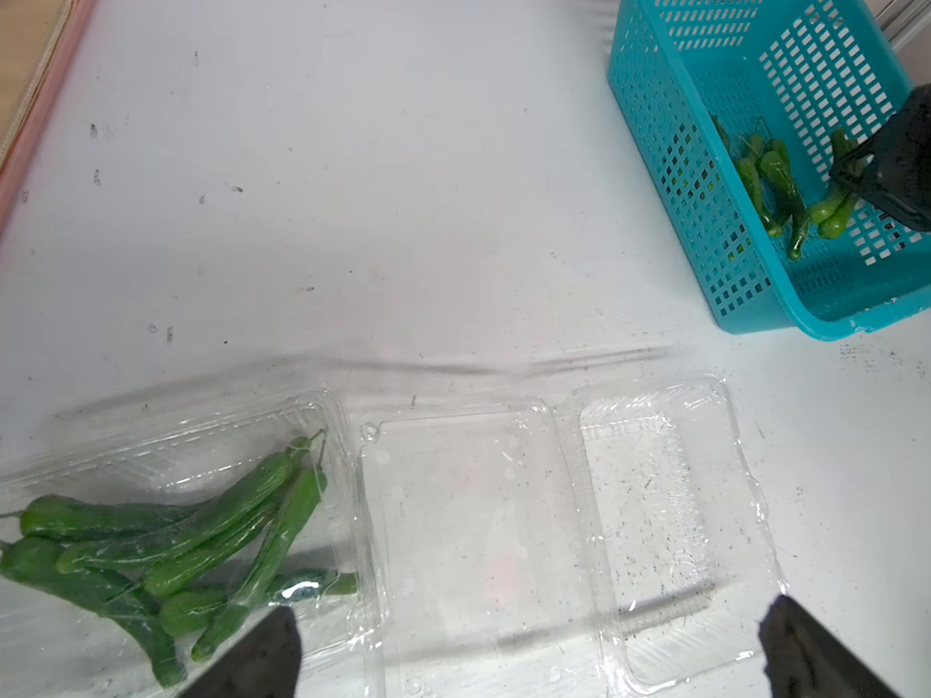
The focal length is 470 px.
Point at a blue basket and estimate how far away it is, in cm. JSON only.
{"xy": [747, 36], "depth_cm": 51.8}
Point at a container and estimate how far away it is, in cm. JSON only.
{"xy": [50, 685], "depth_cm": 24.2}
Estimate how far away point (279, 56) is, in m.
0.382
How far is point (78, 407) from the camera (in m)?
0.278
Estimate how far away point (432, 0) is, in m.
0.443
